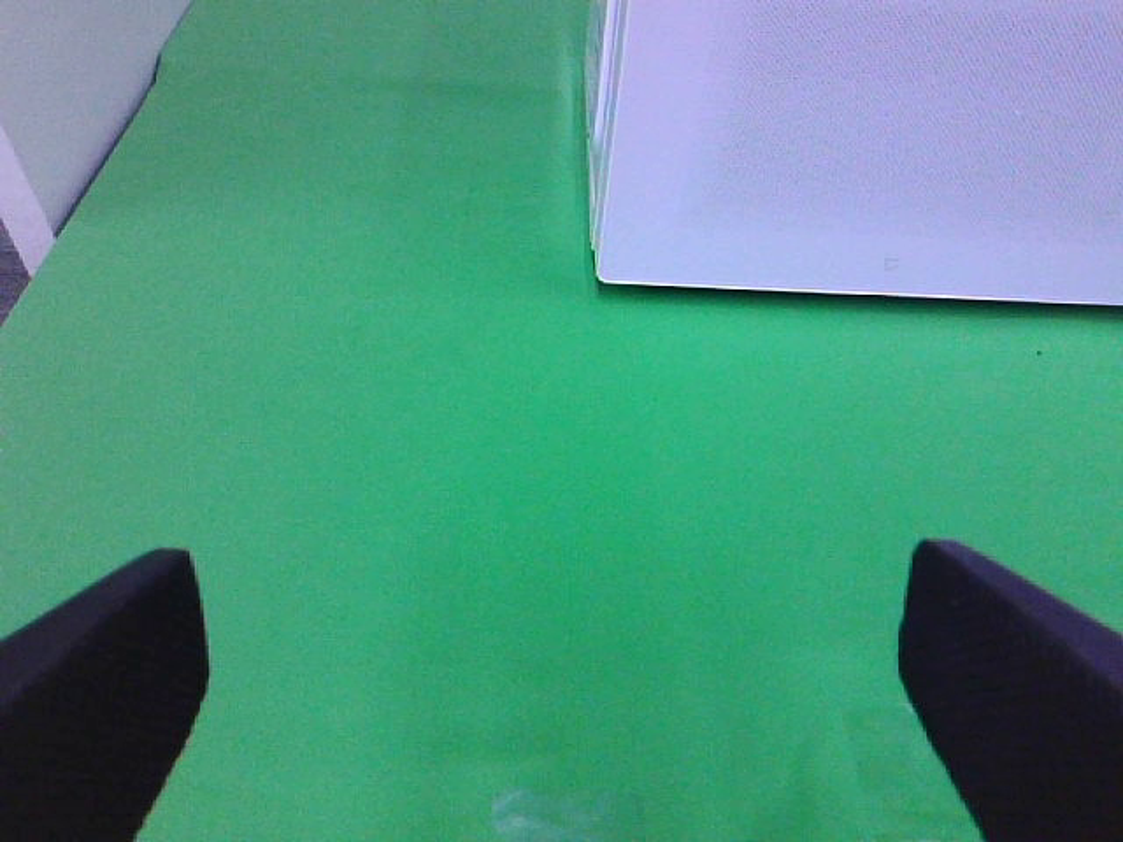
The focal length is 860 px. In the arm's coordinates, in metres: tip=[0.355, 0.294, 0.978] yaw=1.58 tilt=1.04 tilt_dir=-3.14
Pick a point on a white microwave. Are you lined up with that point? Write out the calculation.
White microwave: at (860, 141)
Spot straight below the gripper: below the picture
Gap right in the picture ≈ 0.165 m
Gap up in the picture ≈ 0.333 m
Picture right, in the arm's axes = (cos(yaw), sin(yaw)) = (cos(1.58), sin(1.58)) = (-0.009, 1.000)
Picture up, in the arm's axes = (-sin(yaw), cos(yaw)) = (-1.000, -0.009)
Move = gap right * picture right + gap up * picture up = 0.165 * (-0.009, 1.000) + 0.333 * (-1.000, -0.009) = (-0.334, 0.162) m
New position = tip + move = (0.355, 0.294) + (-0.334, 0.162) = (0.021, 0.456) m
Length of the move = sqrt((-0.334)^2 + 0.162^2) = 0.371 m
Lined up (within 0.02 m)? 0.371 >= 0.02, so no
